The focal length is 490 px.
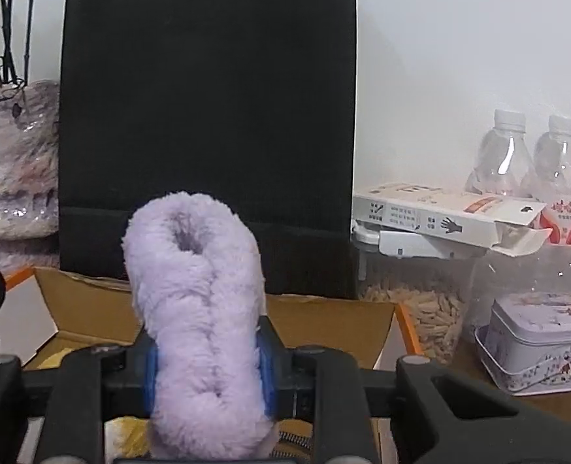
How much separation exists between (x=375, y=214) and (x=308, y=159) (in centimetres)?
7.5

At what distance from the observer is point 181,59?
36.3 centimetres

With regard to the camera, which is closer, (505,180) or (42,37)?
(505,180)

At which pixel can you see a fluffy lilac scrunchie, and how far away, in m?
(200, 321), 0.117 m

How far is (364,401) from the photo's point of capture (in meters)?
0.08

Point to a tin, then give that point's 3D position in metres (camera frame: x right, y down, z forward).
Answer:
[546,348], at (0.223, 0.098, 0.359)

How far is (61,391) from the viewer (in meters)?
0.07

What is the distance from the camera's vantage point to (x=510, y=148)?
1.414 feet

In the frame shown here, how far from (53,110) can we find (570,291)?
537 mm

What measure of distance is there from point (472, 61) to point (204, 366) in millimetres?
442

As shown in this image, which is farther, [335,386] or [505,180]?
[505,180]

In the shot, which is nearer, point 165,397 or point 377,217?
point 165,397

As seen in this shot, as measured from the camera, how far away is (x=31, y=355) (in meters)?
0.38

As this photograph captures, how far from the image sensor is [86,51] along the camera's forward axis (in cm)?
36.9

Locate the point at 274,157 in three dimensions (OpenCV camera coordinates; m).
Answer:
(-0.008, -0.057, 0.369)

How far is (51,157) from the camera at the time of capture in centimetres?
41.0

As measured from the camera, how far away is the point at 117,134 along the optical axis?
1.260 feet

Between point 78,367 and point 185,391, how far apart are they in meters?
0.03

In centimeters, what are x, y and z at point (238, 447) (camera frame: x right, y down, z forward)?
(-0.9, 4.5, 9.4)
